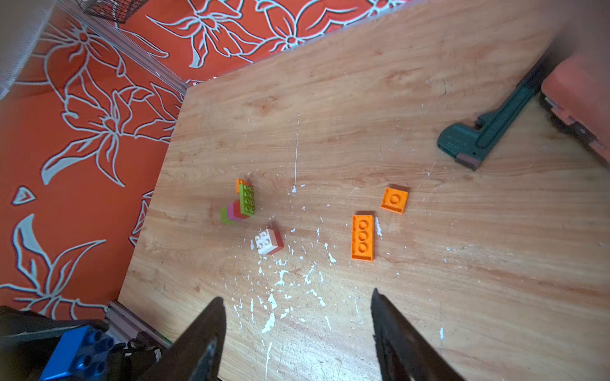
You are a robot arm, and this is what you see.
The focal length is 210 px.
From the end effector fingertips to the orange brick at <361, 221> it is 26.4 centimeters.
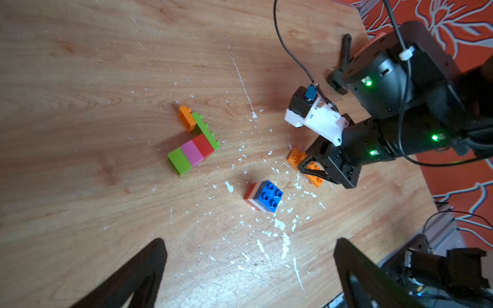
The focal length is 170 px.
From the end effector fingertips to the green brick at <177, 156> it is 17.9 centimeters.
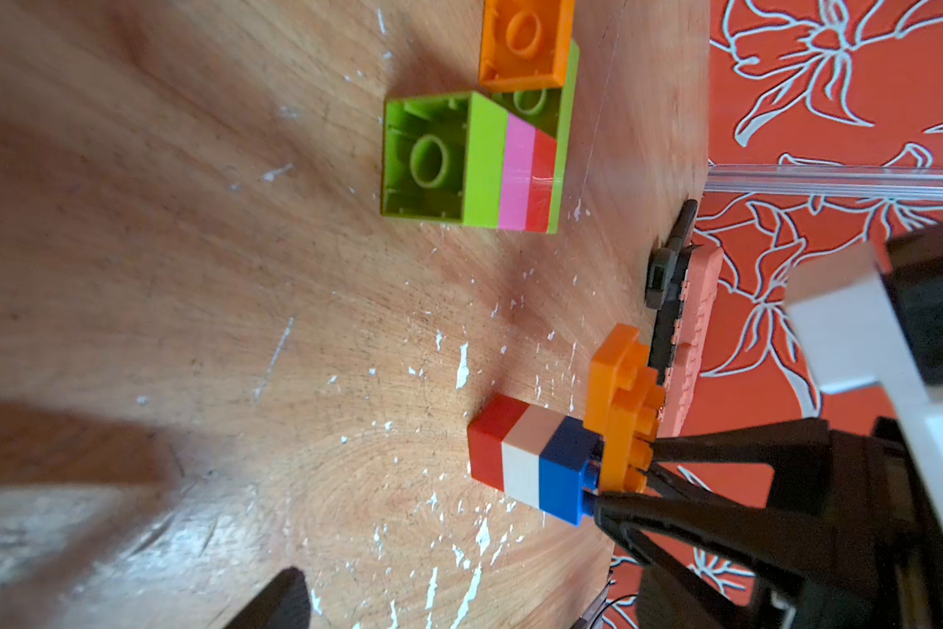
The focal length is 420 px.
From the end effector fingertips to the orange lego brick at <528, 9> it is 17.1 centimeters.
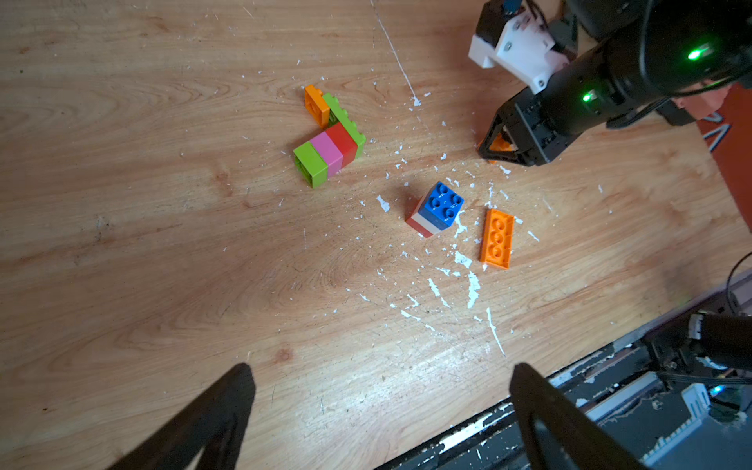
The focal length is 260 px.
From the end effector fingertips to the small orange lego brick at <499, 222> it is 27.7 centimeters.
